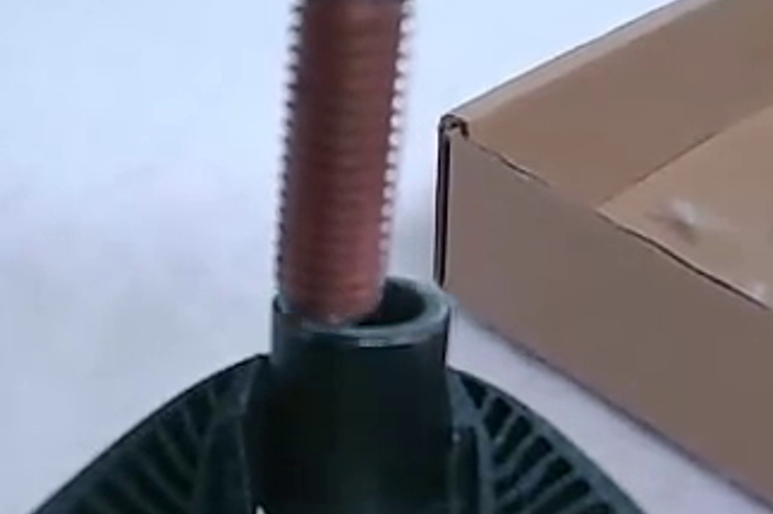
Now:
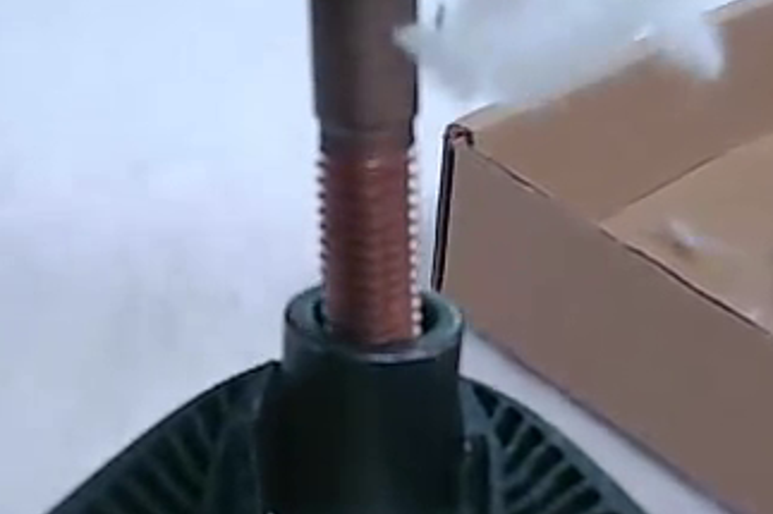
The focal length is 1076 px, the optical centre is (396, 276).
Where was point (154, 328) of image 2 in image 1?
[156, 331]
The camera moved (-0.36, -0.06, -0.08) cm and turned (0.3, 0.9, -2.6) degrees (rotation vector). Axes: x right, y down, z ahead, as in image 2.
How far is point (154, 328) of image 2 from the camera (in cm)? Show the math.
Match in image 1: (156, 331)
Lens distortion: small
Corrected for the turn = (156, 331) rotated by (-0.3, -0.9, 2.6) degrees = (136, 325)
Shift in x = 136 - 154 = -18 px
Pixels from centre = 136 - 396 = -260 px
Depth = (focal length · move right - pixels from centre · move ahead) / shift = (1076 · (-0.36) - (-260) · (-0.08)) / (-18) = (-387.36 - 20.8) / (-18) = -408.16 / (-18) = 22.7 cm
